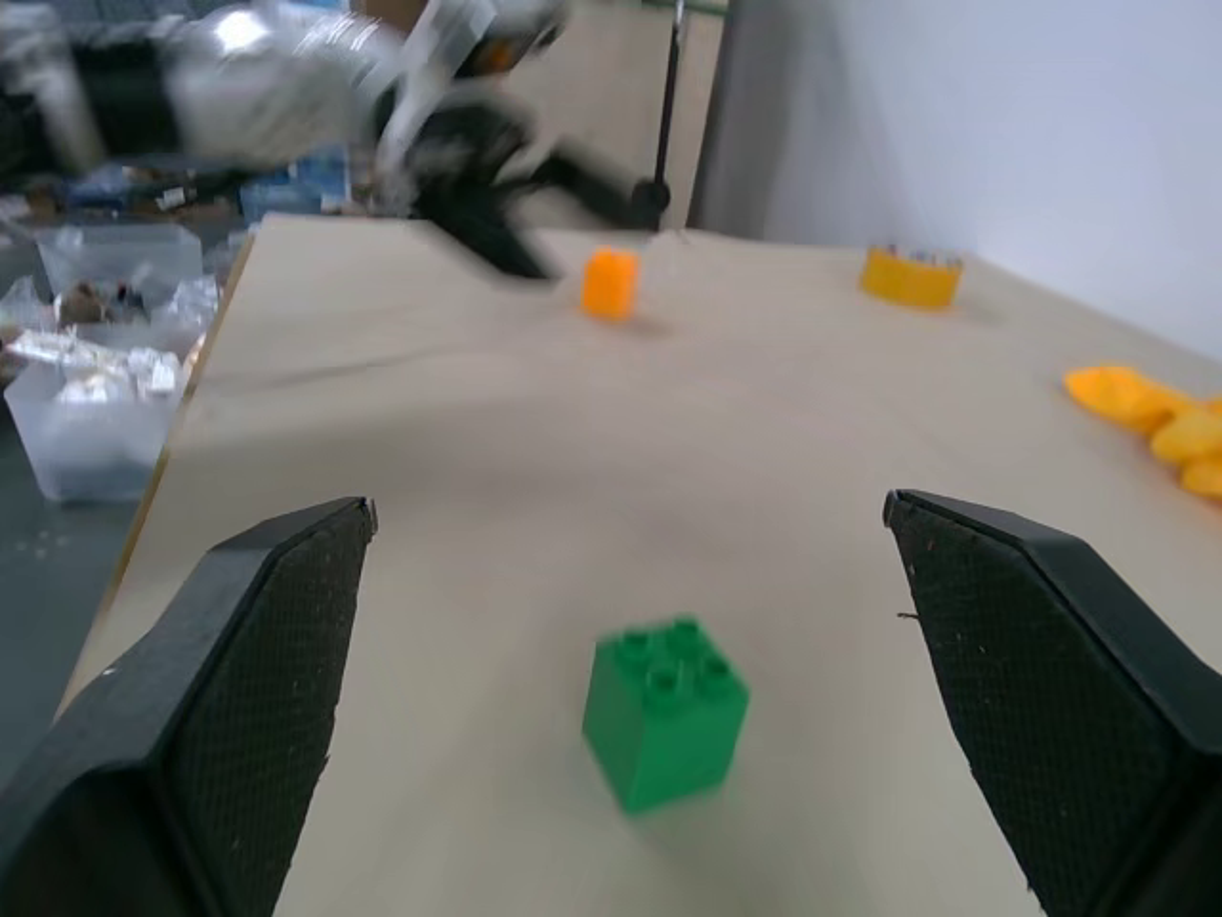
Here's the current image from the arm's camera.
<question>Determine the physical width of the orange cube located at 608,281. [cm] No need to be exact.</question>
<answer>approx. 4 centimetres</answer>
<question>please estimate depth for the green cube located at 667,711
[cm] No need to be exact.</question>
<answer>approx. 19 centimetres</answer>
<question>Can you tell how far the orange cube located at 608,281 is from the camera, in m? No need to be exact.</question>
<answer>approx. 0.53 metres</answer>
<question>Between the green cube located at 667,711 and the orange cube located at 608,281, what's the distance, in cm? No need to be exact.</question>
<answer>approx. 39 centimetres</answer>
